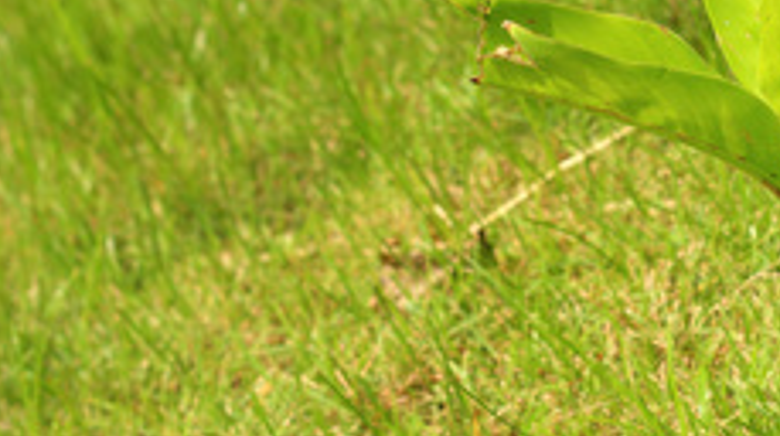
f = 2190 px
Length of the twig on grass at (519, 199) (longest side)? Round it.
Physically, the twig on grass at (519, 199) is about 11 centimetres in length.
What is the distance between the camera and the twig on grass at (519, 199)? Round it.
From where the picture was taken, the twig on grass at (519, 199) is about 88 centimetres away.
